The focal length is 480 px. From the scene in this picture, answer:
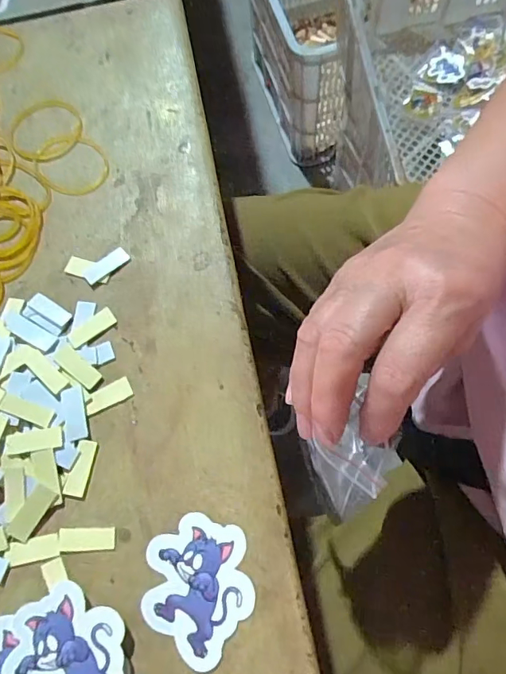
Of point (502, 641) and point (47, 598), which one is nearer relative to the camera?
point (47, 598)

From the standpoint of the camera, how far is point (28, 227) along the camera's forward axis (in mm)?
297

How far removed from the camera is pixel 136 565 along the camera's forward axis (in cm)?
23.4

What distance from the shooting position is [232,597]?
0.226 metres

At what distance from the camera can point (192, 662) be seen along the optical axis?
0.218 metres

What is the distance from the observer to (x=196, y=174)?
302mm

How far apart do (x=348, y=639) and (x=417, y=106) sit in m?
0.767

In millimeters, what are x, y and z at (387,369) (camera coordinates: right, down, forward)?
(56, 14, 198)

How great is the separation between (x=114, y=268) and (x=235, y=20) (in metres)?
1.128

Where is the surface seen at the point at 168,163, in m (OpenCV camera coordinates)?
(-0.055, -0.112, 0.307)

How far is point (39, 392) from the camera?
10.12 inches

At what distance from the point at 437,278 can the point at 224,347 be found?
0.119 m

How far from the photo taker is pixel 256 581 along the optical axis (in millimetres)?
227

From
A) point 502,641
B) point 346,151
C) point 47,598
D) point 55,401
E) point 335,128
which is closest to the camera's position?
point 47,598

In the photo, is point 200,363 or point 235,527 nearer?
point 235,527

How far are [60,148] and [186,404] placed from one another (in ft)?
0.631

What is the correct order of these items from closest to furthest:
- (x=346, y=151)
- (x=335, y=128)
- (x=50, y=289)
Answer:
(x=50, y=289) < (x=346, y=151) < (x=335, y=128)

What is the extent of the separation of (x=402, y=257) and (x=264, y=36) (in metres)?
1.010

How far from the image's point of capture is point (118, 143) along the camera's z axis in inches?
12.30

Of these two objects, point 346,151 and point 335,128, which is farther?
point 335,128

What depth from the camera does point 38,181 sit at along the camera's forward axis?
12.05 inches

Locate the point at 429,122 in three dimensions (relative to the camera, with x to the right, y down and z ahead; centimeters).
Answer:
(28.8, -35.1, 77.8)

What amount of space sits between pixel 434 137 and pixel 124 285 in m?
0.685
